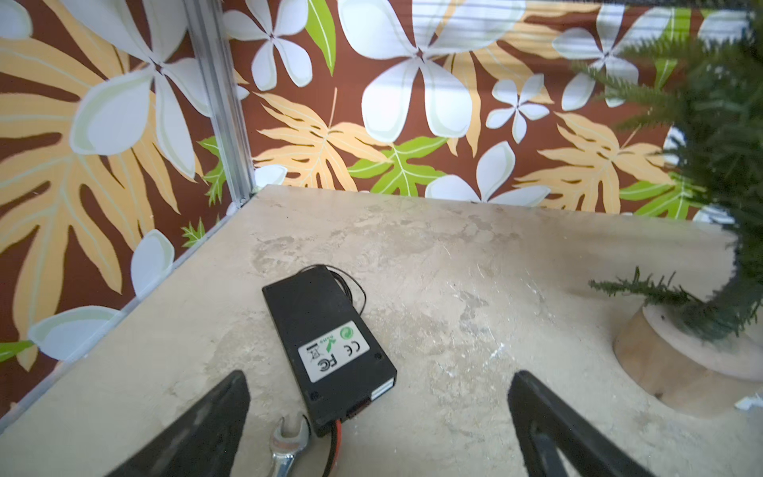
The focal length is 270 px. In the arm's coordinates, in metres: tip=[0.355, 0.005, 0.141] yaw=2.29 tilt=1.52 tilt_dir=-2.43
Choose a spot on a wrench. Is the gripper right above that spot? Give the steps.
Wrench: at (288, 443)
Spot straight below the gripper: below the picture
Gap right in the picture ≈ -0.055 m
Gap up in the picture ≈ 0.032 m
Picture right, in the arm's axes = (cos(yaw), sin(yaw)) = (cos(2.29), sin(2.29)) = (-0.659, 0.752)
Picture up, in the arm's axes = (-sin(yaw), cos(yaw)) = (-0.752, -0.659)
Move = gap right * picture right + gap up * picture up = -0.055 * (-0.659, 0.752) + 0.032 * (-0.752, -0.659) = (0.012, -0.062) m
New position = tip + move = (0.355, 0.005) + (0.012, -0.062) = (0.367, -0.057) m
Length of the move = sqrt(0.012^2 + (-0.062)^2) = 0.063 m
Lined up (within 0.02 m)? 0.063 >= 0.02, so no
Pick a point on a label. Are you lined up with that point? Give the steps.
Label: at (334, 352)
Spot straight below the gripper: below the picture
Gap right in the picture ≈ -0.031 m
Gap up in the picture ≈ 0.084 m
Picture right, in the arm's axes = (cos(yaw), sin(yaw)) = (cos(2.29), sin(2.29)) = (-0.659, 0.752)
Picture up, in the arm's axes = (-sin(yaw), cos(yaw)) = (-0.752, -0.659)
Move = gap right * picture right + gap up * picture up = -0.031 * (-0.659, 0.752) + 0.084 * (-0.752, -0.659) = (-0.043, -0.079) m
New position = tip + move = (0.355, 0.005) + (-0.043, -0.079) = (0.312, -0.074) m
Length of the move = sqrt((-0.043)^2 + (-0.079)^2) = 0.090 m
Lined up (within 0.02 m)? 0.090 >= 0.02, so no
